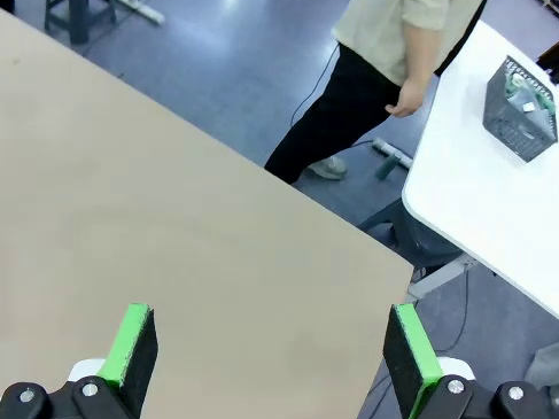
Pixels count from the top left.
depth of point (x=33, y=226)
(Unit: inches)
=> The camera is separated from point (x=33, y=226) by 23.7 in.
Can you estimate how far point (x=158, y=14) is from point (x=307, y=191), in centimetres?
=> Taking depth into account, point (x=307, y=191) and point (x=158, y=14) are 137.0 cm apart.
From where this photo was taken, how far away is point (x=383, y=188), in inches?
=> From the lens, point (x=383, y=188) is about 82.0 in away.
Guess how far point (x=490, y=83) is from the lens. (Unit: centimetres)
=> Point (x=490, y=83) is at a depth of 120.6 cm.
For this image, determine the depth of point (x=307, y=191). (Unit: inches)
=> From where the picture was taken, point (x=307, y=191) is about 75.7 in away.
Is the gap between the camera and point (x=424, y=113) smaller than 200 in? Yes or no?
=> yes
